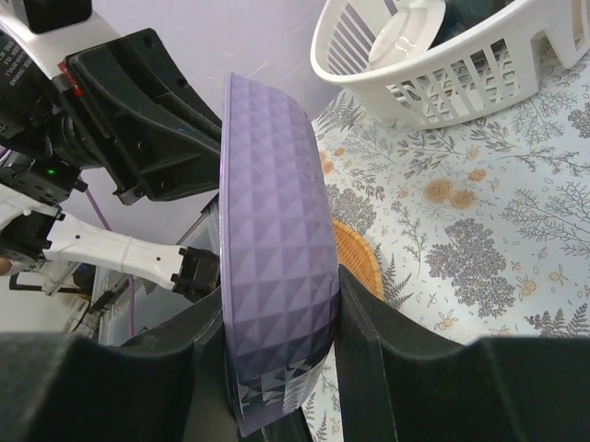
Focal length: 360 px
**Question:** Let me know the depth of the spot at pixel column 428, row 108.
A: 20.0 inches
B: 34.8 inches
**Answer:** A

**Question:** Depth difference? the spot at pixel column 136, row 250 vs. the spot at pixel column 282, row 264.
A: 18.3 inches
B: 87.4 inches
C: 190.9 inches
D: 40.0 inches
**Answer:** A

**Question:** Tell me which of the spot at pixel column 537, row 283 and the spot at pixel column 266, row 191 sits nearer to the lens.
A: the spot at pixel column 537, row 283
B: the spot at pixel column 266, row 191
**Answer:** B

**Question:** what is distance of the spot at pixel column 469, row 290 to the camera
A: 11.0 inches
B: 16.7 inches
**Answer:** B

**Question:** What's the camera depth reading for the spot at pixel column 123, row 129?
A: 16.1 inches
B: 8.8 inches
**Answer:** B

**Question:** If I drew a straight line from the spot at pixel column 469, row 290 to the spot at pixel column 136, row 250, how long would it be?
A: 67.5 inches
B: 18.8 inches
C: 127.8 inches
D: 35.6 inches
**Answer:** B

